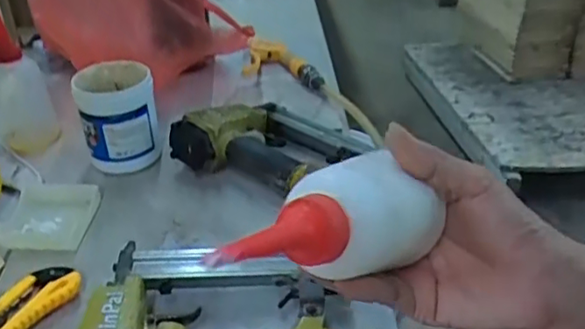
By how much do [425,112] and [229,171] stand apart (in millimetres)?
1559

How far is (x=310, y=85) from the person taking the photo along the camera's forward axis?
776 mm

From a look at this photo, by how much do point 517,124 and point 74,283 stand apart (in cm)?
158.4

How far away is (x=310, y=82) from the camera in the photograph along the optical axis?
77.1 centimetres

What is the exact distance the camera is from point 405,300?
0.314m

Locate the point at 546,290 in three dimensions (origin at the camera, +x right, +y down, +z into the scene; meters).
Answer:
(0.127, 0.064, 0.309)

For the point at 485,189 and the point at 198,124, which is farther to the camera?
the point at 198,124

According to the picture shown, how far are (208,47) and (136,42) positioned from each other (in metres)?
0.095

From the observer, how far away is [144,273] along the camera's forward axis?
46.2 cm

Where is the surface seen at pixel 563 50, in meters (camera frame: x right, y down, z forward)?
(0.848, -0.358, 1.920)

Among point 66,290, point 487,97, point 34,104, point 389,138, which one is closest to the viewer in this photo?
point 389,138

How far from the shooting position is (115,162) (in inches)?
24.34

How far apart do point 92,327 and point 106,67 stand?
323 mm

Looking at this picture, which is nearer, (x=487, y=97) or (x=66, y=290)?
(x=66, y=290)

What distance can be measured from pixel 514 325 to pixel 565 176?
1.475 metres

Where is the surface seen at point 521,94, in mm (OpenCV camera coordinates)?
(699, -212, 1873)

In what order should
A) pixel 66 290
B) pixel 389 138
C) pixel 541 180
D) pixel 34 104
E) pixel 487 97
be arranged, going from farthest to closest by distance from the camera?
pixel 487 97, pixel 541 180, pixel 34 104, pixel 66 290, pixel 389 138

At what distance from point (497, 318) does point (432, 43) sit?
6.361ft

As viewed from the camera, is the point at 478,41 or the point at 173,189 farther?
the point at 478,41

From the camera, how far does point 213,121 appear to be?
616 millimetres

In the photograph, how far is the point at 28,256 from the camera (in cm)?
53.7

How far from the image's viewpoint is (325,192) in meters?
0.262

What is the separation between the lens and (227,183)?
61.4cm
